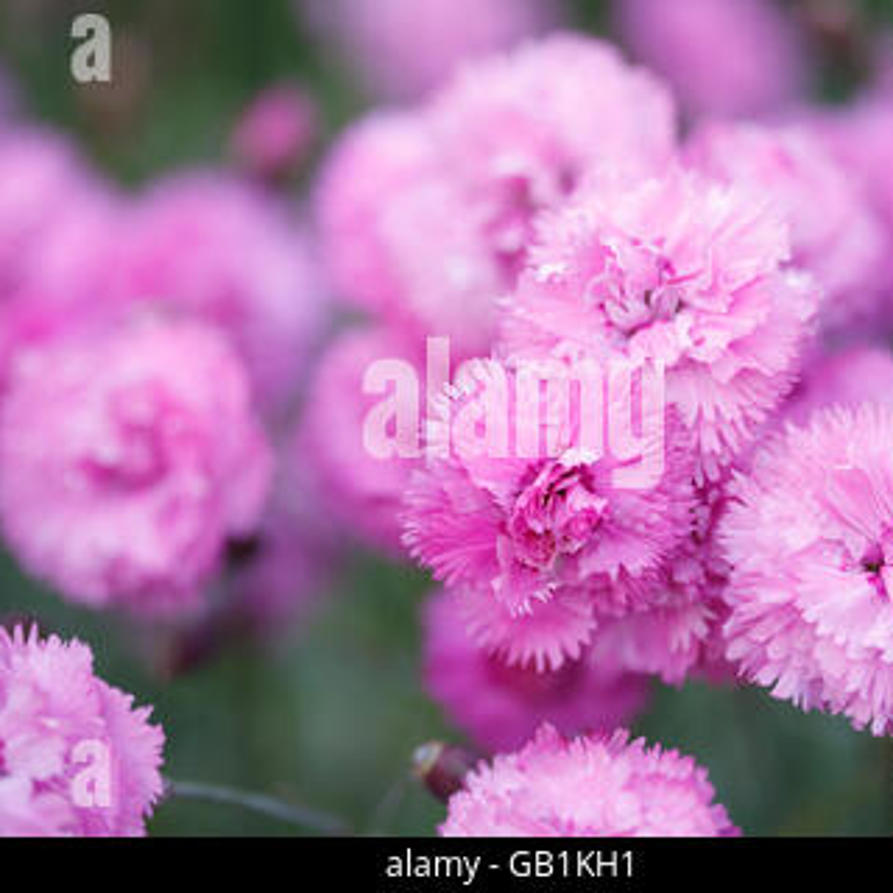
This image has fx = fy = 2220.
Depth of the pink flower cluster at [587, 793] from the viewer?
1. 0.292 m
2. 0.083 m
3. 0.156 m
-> 1.
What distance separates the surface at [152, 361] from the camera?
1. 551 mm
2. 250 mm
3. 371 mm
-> 3.
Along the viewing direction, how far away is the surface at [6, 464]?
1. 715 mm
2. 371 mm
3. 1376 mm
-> 2.
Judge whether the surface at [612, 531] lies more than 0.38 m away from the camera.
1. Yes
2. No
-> 2.
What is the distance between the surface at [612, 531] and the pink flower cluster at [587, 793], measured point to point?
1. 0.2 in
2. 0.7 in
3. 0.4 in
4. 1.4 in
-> 4.
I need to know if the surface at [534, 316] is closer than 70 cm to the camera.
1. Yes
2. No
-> 1.
